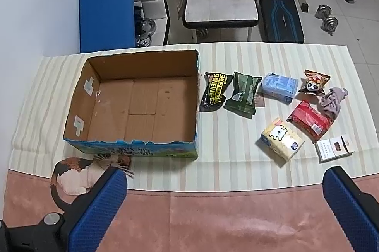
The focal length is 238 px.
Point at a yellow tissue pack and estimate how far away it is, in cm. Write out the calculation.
Pixel: (281, 140)
Opposite edges: (268, 125), (295, 153)
Span in pixels = sqrt((295 - 268)^2 + (153 - 125)^2) = 39 px
Physical span ≈ 9.8 cm
Depth = focal length * physical span / span in pixels = 238 * 9.8 / 39 = 59.8 cm
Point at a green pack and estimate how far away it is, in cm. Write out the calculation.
Pixel: (241, 93)
Opposite edges: (237, 115), (249, 75)
Span in pixels = sqrt((249 - 237)^2 + (115 - 75)^2) = 42 px
Physical span ≈ 11.9 cm
Depth = focal length * physical span / span in pixels = 238 * 11.9 / 42 = 67.4 cm
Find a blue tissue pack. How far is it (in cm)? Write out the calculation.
Pixel: (279, 87)
Opposite edges: (261, 81), (296, 93)
Span in pixels = sqrt((296 - 261)^2 + (93 - 81)^2) = 37 px
Physical span ≈ 10.6 cm
Depth = focal length * physical span / span in pixels = 238 * 10.6 / 37 = 68.2 cm
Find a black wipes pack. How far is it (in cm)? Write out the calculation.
Pixel: (214, 91)
Opposite edges: (212, 111), (220, 73)
Span in pixels = sqrt((220 - 212)^2 + (111 - 73)^2) = 39 px
Physical span ≈ 11.3 cm
Depth = focal length * physical span / span in pixels = 238 * 11.3 / 39 = 69.0 cm
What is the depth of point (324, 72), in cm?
73.0
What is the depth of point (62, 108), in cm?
65.0
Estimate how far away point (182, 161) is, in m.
0.582
